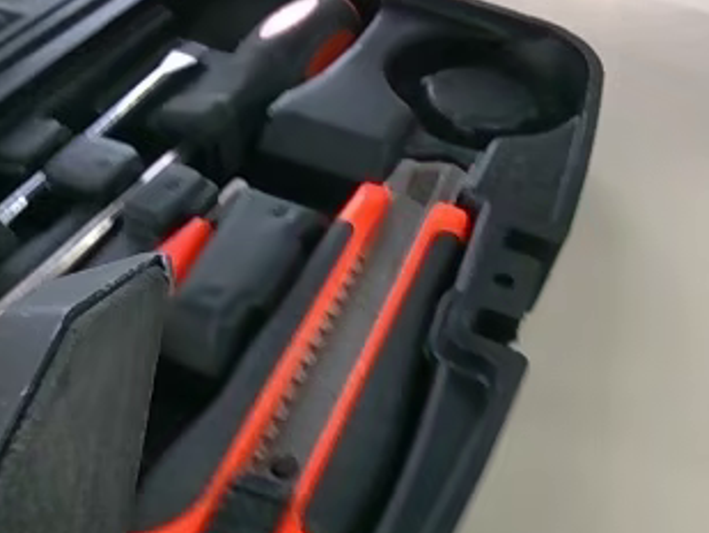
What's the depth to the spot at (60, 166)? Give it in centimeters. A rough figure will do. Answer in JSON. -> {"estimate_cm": 21}
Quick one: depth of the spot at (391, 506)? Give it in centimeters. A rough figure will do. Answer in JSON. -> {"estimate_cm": 15}
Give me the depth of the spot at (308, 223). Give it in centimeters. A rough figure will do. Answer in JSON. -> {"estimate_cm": 21}
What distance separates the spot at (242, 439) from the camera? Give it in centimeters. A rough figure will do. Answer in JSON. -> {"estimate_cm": 17}
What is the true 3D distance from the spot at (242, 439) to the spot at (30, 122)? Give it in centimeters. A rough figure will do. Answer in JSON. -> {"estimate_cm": 11}
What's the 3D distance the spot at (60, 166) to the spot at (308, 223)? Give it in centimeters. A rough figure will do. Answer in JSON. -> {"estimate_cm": 6}
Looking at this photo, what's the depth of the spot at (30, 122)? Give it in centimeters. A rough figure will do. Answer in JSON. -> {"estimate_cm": 23}
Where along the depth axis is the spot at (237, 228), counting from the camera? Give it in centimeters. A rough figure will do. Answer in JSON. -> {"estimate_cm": 20}
